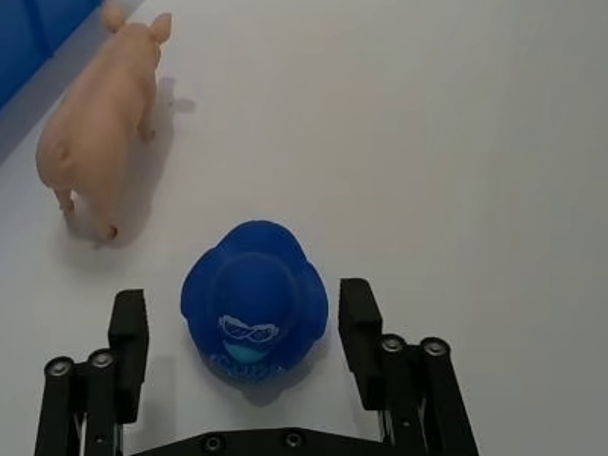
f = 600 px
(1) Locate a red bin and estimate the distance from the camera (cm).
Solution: Can't see any red bin.
(2) Locate a white table and estimate the distance from the camera (cm).
Solution: 470,64, 29.9 centimeters
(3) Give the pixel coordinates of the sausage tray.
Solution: Not visible.
